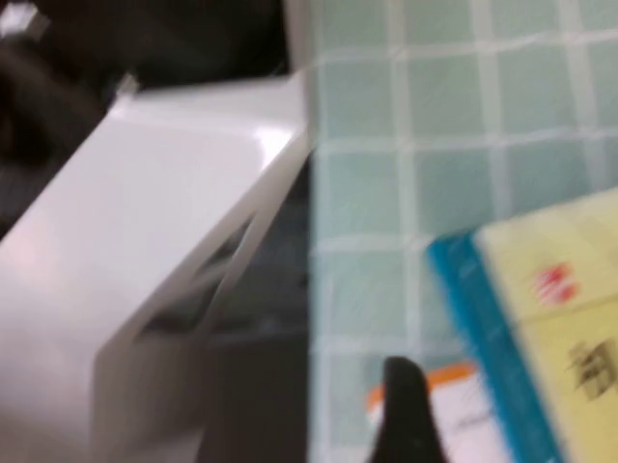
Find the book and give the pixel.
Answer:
[550, 318]

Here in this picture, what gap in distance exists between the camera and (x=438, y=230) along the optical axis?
24.9 cm

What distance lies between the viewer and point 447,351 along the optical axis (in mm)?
237

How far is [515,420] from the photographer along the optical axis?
191 millimetres

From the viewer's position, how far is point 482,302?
0.663 ft

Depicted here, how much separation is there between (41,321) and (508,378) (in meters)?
0.238

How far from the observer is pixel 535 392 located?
0.630 ft

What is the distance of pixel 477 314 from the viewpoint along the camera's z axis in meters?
0.201

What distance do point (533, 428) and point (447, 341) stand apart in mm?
55

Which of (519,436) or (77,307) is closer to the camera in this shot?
(519,436)

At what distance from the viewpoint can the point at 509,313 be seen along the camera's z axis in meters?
0.200

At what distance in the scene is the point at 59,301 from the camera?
30.9 centimetres

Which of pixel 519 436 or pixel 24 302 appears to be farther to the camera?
pixel 24 302

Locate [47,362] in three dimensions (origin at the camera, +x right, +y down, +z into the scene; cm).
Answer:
(-13.5, 6.6, 31.4)

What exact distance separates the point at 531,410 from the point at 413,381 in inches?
4.32

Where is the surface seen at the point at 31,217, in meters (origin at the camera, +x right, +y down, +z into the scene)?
(-0.141, -0.011, 0.308)

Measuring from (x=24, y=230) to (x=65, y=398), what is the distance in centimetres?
9.3
